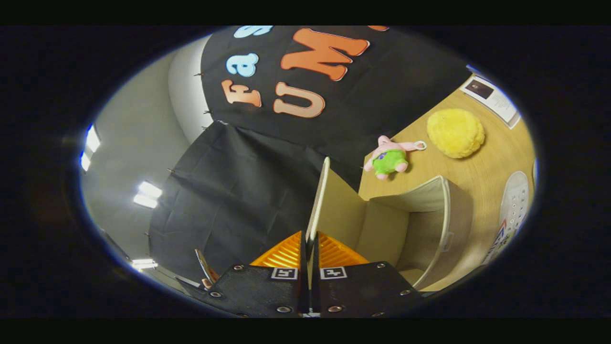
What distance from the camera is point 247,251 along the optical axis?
2.702 feet

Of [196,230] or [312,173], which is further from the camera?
[312,173]

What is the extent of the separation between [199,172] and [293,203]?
2.300 ft

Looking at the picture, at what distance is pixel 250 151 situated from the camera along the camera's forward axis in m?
1.028

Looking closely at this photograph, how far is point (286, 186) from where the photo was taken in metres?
1.054

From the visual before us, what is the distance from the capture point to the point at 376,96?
577mm

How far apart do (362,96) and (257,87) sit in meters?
0.571

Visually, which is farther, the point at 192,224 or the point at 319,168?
the point at 319,168

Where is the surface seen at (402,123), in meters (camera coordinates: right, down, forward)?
(0.468, -0.321, 0.648)

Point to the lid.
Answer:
(319, 198)

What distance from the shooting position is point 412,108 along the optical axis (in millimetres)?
541

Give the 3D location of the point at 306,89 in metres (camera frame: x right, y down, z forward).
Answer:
(-0.019, -0.510, 0.668)

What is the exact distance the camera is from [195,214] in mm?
780

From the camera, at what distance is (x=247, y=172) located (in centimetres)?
98.5

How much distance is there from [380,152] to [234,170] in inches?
34.61

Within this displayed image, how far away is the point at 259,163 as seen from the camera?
1020 mm

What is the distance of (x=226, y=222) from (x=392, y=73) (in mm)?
1253

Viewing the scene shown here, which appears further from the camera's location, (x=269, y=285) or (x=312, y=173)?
(x=312, y=173)
